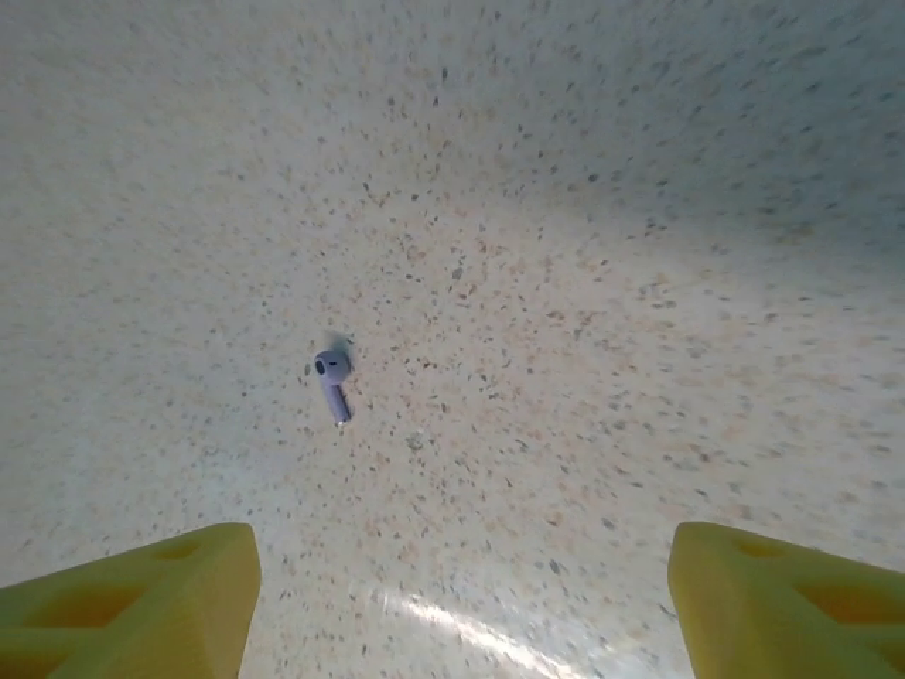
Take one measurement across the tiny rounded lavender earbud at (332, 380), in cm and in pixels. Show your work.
Actual size ≈ 2.7 cm
Opposite edges: (332, 351), (332, 410)
Size in the image = 410 - 351 = 59 px
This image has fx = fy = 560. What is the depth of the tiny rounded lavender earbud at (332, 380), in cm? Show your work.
Depth = focal length · actual size / size in the image = 560 · 2.7 / 59 = 25.6 cm
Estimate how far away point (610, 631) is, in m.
0.195
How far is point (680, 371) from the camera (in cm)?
18.8
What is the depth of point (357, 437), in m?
0.242
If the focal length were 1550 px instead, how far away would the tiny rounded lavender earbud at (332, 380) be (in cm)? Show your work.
Depth = focal length · actual size / size in the image = 1550 · 2.7 / 59 = 70.9 cm
